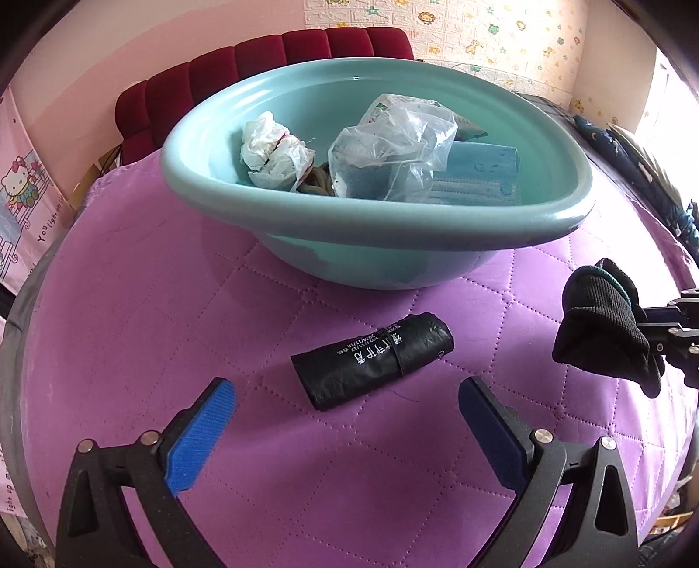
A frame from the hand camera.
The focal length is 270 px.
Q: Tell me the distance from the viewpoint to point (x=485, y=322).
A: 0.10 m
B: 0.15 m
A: B
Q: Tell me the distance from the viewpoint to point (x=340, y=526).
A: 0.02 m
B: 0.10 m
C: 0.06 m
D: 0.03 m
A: B
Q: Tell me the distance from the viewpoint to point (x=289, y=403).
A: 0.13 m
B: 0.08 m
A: A
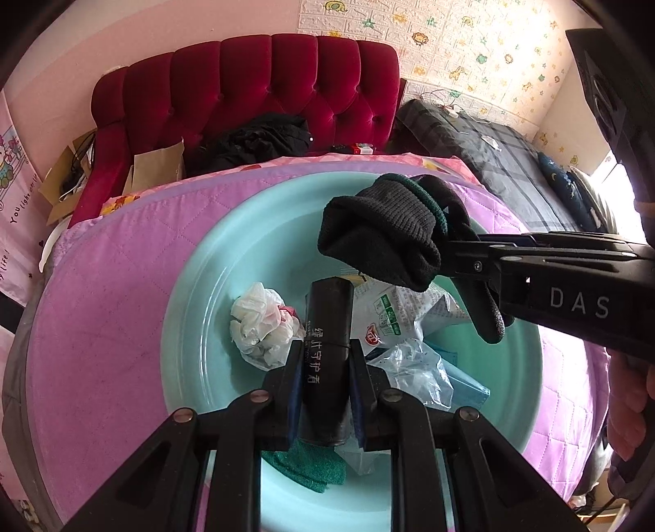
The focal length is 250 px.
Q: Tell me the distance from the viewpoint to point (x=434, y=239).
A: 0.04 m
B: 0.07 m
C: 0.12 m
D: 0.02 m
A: C
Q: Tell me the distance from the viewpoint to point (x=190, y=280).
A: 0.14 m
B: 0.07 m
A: A
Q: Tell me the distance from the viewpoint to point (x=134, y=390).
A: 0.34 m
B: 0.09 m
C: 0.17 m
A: C
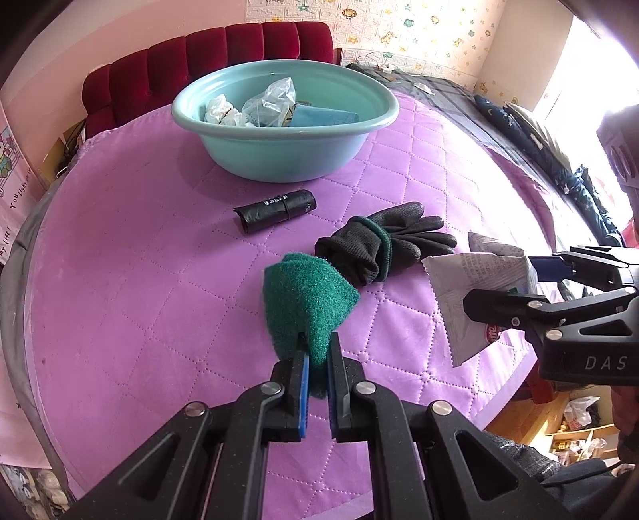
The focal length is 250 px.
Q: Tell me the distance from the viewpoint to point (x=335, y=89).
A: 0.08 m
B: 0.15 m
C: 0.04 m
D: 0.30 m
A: D
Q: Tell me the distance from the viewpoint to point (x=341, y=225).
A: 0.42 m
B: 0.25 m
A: B
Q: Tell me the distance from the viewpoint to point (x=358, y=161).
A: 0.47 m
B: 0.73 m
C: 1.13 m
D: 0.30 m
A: D
